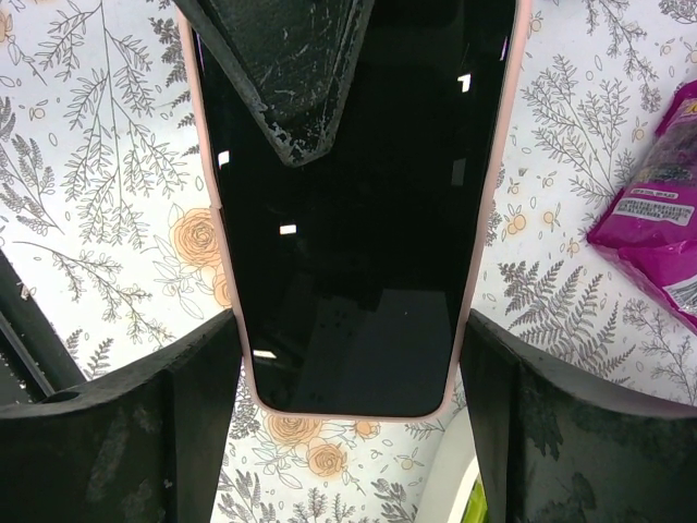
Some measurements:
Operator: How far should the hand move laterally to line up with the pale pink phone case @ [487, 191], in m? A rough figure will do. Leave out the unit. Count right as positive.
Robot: 0.04
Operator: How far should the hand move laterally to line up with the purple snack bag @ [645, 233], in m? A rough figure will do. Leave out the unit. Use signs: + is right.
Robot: 0.20
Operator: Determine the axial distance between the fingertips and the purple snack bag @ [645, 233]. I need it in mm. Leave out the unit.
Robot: 120
